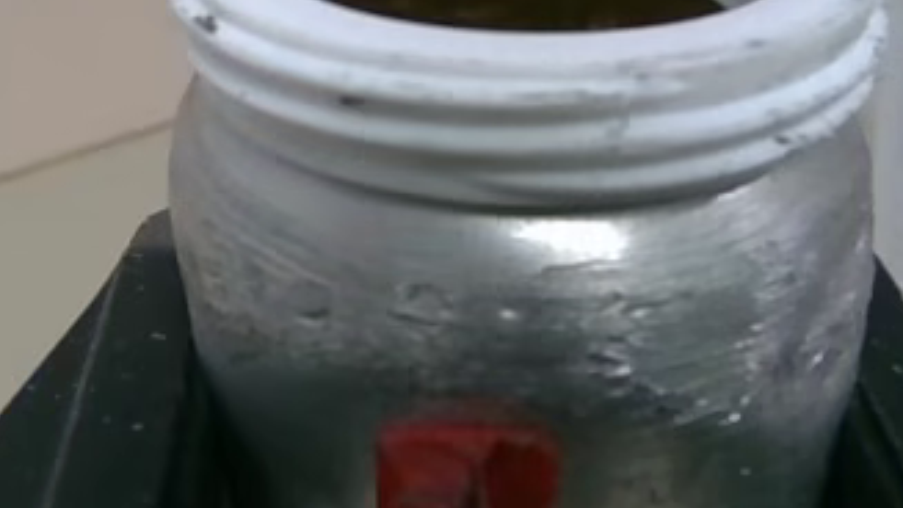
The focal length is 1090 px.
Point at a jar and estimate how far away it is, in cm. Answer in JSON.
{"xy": [515, 316], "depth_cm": 5.5}
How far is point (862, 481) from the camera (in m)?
0.064
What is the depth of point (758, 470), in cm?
6.1
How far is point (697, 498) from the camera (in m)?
0.060
